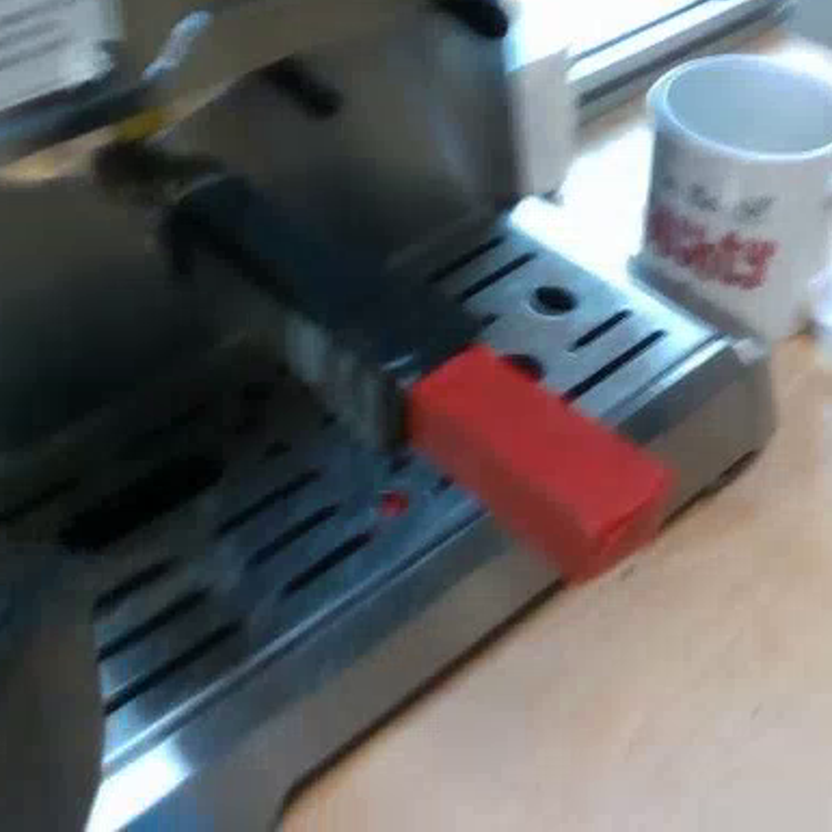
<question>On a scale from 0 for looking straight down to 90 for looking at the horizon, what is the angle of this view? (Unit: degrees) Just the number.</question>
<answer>47</answer>
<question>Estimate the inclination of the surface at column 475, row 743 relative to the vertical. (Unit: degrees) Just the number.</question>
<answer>90</answer>
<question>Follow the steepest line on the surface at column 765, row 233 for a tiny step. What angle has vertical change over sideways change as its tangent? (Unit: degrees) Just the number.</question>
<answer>90</answer>
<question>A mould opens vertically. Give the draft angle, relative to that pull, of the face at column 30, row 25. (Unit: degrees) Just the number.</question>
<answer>1</answer>
